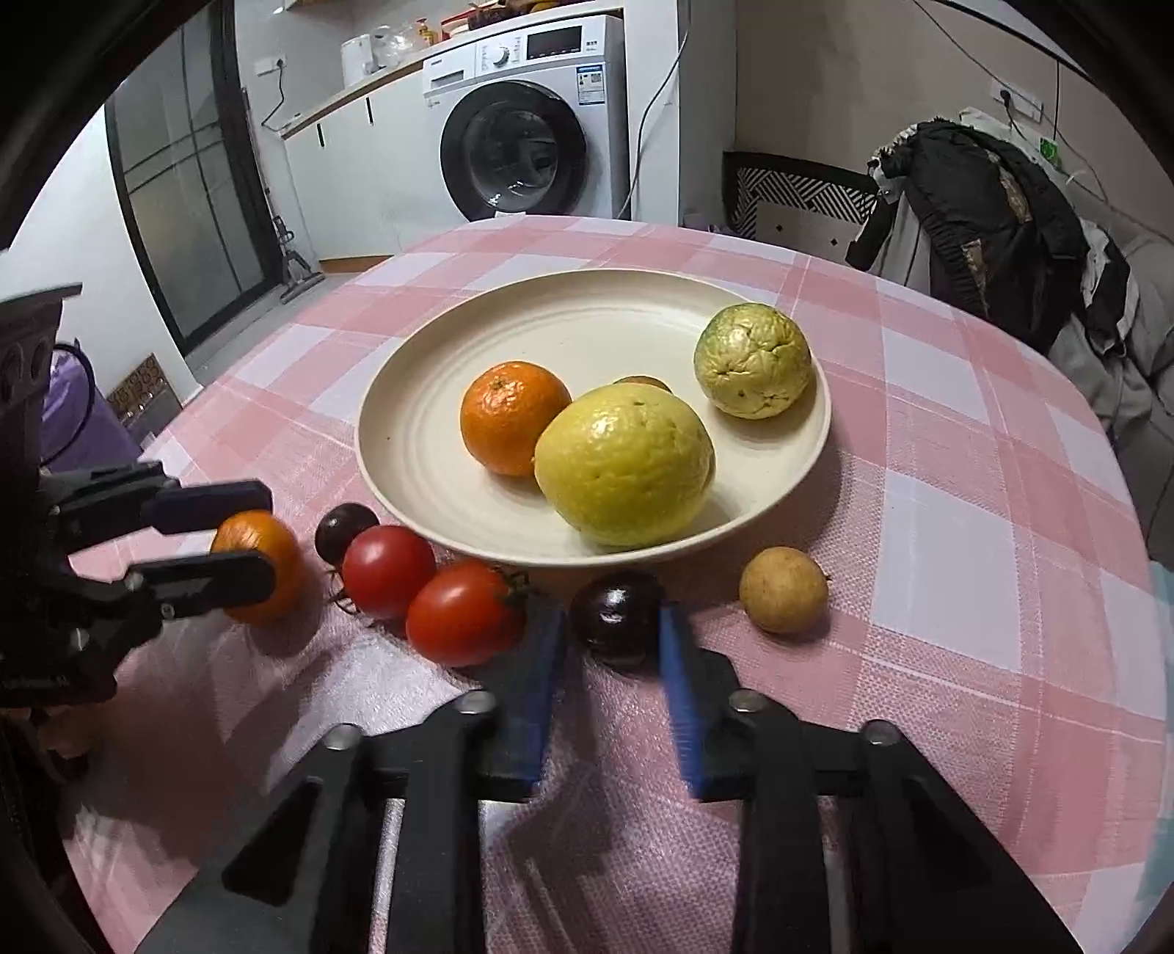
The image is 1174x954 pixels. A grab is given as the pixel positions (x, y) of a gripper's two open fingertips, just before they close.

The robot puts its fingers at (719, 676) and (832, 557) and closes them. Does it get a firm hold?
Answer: Yes

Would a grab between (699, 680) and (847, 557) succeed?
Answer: Yes

